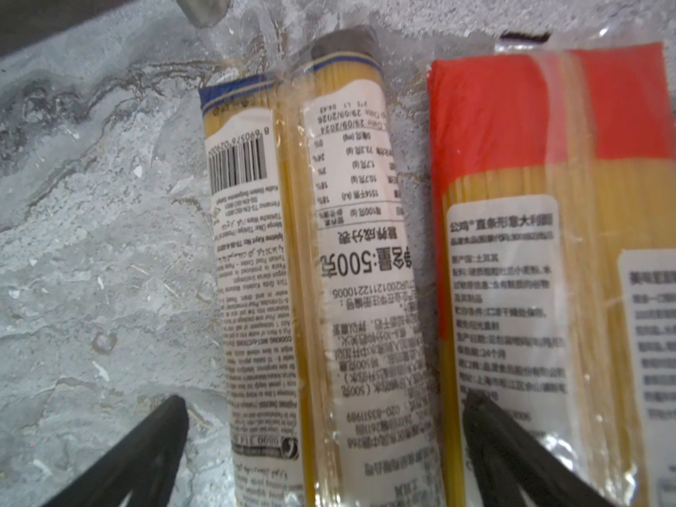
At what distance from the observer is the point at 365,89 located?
11.1 cm

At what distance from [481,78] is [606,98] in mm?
40

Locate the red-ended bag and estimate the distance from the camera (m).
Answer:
[551, 131], 0.100 m

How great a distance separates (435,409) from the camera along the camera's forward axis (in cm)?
12.5

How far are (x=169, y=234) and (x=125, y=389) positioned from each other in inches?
2.99

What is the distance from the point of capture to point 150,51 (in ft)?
0.494

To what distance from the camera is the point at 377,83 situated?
116 mm

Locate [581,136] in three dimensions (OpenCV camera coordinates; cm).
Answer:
(8.0, -3.6, 9.8)

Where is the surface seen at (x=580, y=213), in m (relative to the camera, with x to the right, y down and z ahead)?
(0.079, -0.012, 0.097)

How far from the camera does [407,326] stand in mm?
105

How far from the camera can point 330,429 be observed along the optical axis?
9.9cm

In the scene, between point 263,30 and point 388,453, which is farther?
point 263,30

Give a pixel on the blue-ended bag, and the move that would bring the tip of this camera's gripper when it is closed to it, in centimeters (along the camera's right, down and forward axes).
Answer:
(309, 263), offset (-0.5, -4.5, 1.1)

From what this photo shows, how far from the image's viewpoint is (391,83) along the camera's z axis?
0.137 meters

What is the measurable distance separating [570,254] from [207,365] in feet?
0.502

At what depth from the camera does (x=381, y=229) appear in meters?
0.106

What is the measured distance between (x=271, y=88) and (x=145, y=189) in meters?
0.086

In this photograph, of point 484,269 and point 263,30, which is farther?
point 263,30

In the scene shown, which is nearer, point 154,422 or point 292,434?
point 154,422
